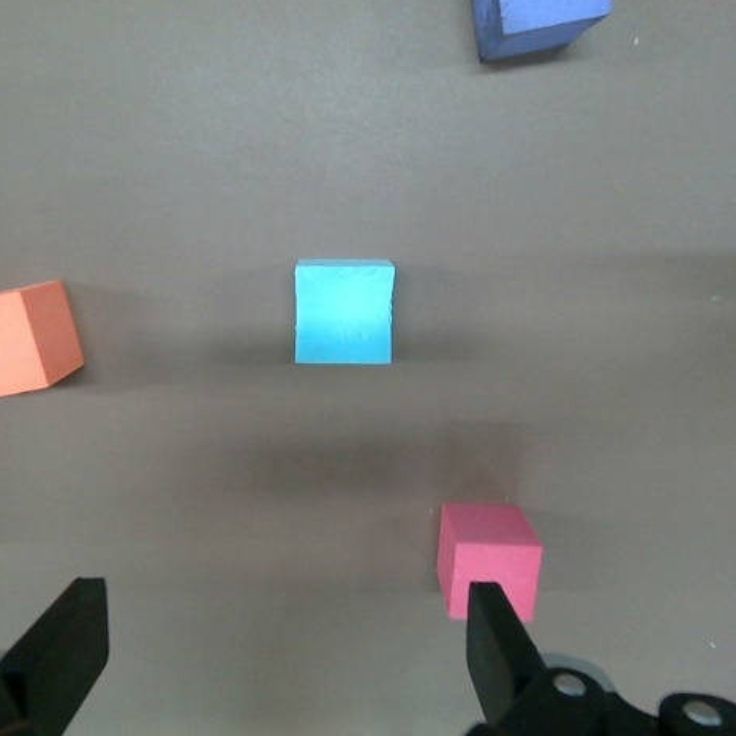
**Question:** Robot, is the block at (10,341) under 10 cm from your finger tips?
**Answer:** no

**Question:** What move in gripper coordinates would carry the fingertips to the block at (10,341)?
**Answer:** left 18.5 cm / up 5.7 cm / forward 21.4 cm

